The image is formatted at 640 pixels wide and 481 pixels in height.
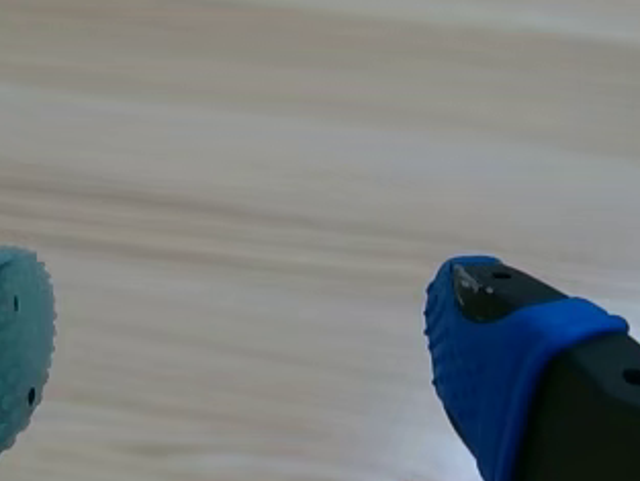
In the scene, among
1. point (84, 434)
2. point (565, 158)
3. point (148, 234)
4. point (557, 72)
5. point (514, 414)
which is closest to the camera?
point (514, 414)

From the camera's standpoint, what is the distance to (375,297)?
0.33 metres

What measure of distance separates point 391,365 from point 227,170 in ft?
0.39

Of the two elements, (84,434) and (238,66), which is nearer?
(84,434)

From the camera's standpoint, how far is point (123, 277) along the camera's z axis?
1.100ft

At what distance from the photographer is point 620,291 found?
337mm

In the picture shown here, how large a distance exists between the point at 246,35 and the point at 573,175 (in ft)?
0.58

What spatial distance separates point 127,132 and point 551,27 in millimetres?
225

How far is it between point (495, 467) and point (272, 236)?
238 mm

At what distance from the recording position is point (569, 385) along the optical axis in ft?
0.33

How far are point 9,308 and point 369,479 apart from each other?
197 millimetres

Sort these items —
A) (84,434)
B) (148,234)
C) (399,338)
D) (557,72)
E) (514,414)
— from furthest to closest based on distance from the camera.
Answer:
(557,72) > (148,234) > (399,338) > (84,434) > (514,414)

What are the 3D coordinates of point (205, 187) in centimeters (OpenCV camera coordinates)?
(-5.2, -2.4, 36.2)

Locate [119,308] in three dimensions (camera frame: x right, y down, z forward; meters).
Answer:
(-0.082, 0.028, 0.328)

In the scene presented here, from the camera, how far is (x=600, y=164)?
0.37m

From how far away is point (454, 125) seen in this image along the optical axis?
0.39 metres

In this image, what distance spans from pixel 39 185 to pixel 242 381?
0.14 m

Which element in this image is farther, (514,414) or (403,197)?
(403,197)

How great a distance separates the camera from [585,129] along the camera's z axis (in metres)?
0.39

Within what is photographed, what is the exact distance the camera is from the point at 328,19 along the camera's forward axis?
42.2 cm

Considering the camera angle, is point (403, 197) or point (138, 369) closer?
point (138, 369)

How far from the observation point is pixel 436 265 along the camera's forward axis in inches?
13.49

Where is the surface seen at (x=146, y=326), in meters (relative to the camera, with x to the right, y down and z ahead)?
(-0.070, 0.035, 0.323)
